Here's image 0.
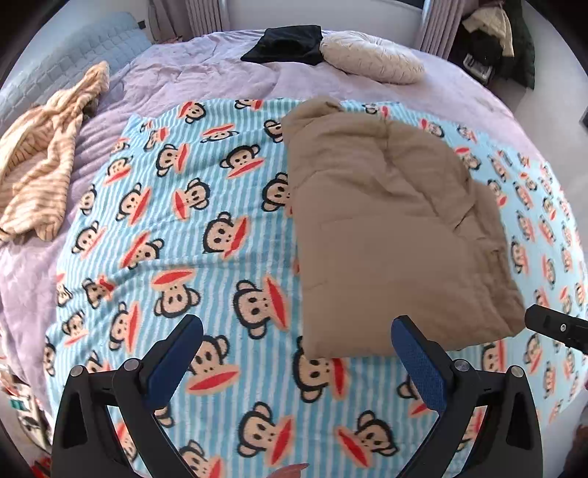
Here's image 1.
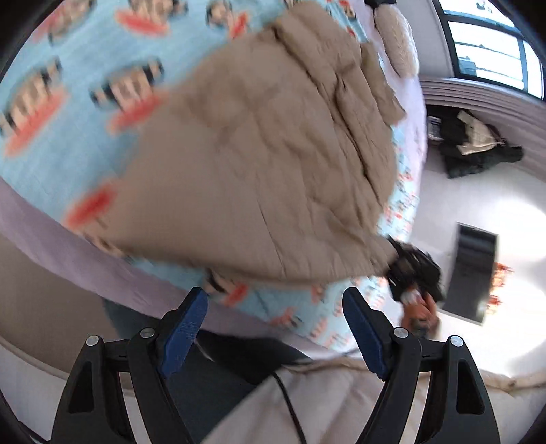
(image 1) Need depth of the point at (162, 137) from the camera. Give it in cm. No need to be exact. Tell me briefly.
Around 14cm.
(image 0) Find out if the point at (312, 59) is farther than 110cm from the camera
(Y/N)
N
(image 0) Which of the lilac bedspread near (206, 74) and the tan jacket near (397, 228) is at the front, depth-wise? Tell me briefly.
the tan jacket
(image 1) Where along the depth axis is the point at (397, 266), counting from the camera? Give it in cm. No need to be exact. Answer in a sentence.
Its depth is about 41cm.
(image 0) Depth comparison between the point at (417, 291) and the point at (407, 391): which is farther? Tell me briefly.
The point at (407, 391), by depth.
